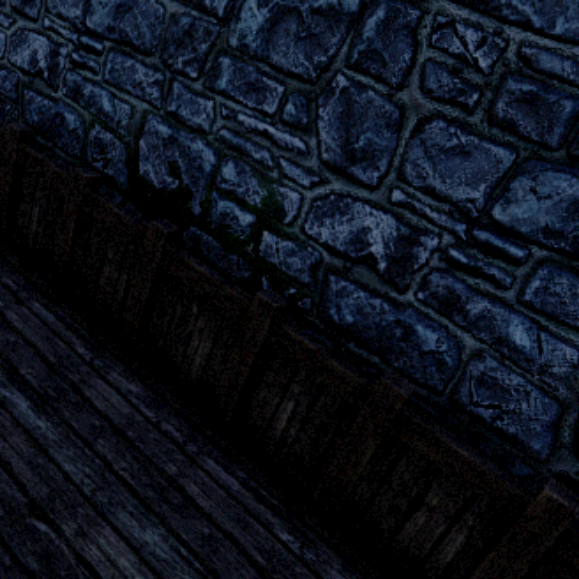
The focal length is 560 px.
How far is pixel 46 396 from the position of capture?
355 centimetres

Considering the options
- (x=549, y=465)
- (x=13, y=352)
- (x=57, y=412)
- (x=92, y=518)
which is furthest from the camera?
(x=13, y=352)

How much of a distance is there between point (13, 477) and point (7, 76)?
3.96 metres

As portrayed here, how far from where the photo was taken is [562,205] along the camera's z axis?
117 inches

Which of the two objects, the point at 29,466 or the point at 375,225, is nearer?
the point at 29,466

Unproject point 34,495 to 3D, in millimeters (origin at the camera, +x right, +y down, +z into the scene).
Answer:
(-1378, 1108, 2876)

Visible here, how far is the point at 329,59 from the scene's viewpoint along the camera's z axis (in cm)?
348

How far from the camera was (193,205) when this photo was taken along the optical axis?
4217 millimetres

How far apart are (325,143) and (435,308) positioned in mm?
1203

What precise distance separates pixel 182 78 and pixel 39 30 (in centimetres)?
177

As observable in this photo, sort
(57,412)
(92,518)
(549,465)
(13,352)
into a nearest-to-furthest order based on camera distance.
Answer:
(92,518)
(549,465)
(57,412)
(13,352)

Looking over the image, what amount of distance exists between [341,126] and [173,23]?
1564 millimetres

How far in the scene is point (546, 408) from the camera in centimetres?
314

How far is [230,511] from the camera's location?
3.33m

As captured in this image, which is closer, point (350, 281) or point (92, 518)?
point (92, 518)

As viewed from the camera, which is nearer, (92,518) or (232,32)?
(92,518)

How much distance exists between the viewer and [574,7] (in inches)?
111

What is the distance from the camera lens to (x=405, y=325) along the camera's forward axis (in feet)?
11.4

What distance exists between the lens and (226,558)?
303 centimetres

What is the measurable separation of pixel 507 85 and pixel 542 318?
1201mm

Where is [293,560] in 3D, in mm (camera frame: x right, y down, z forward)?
(13, 1559, 3208)

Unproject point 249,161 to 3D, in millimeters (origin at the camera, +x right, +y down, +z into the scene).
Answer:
(-290, -871, 3892)

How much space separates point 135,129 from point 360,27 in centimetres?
196
